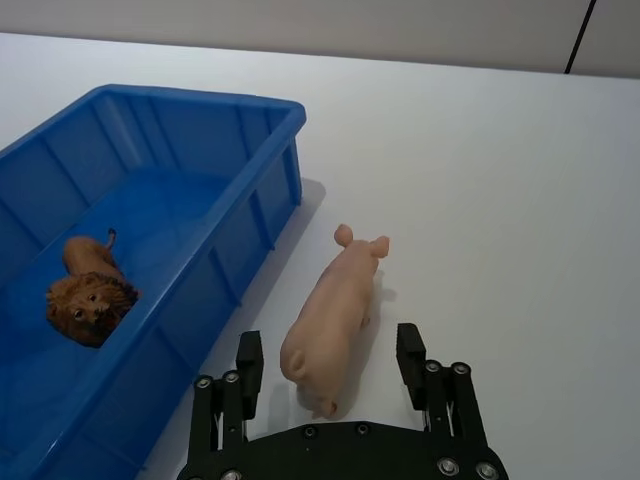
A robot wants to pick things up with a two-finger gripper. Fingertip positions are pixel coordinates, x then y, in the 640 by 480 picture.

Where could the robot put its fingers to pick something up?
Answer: [[297, 309], [385, 334]]

